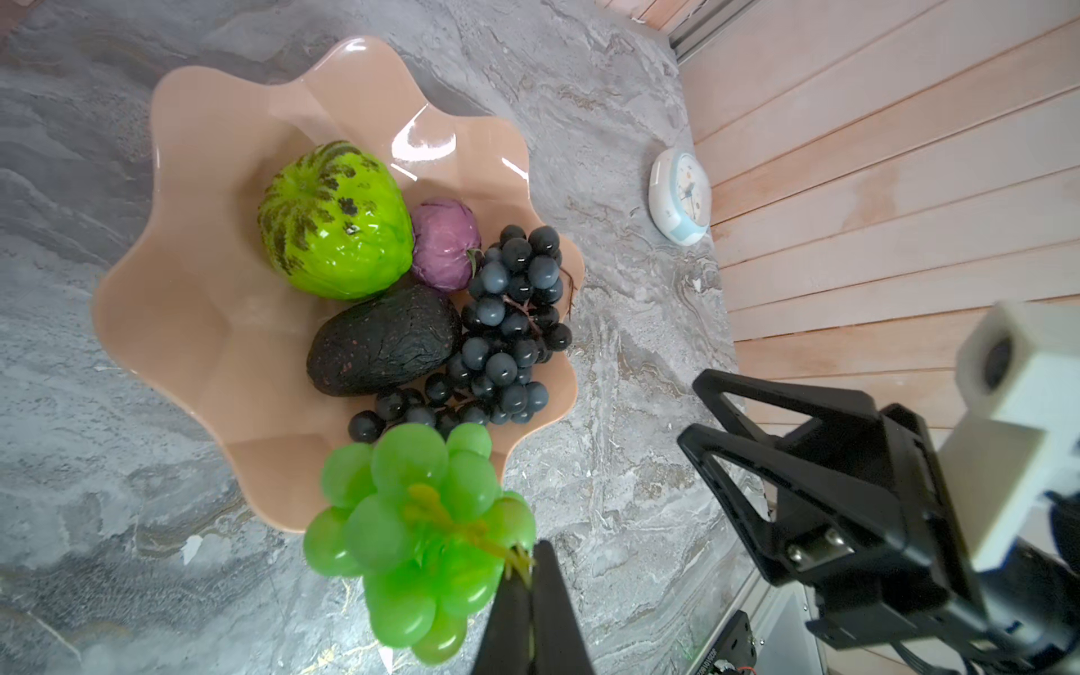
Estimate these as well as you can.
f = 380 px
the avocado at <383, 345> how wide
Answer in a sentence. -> The true width of the avocado at <383, 345> is 1.9 inches.
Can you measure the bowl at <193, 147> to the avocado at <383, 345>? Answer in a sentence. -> A straight line from the bowl at <193, 147> to the avocado at <383, 345> would be 4.5 inches long.
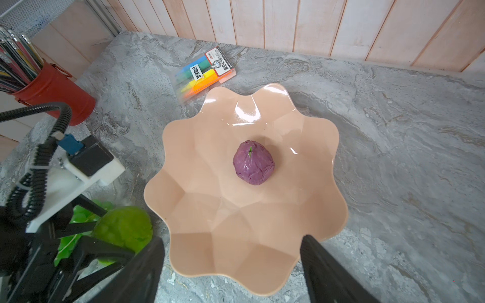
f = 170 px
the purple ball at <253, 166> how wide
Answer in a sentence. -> The true width of the purple ball at <253, 166> is 2.2 inches.
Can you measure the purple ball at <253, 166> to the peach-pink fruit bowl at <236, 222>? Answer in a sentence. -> A straight line from the purple ball at <253, 166> to the peach-pink fruit bowl at <236, 222> would be 3.1 inches long.
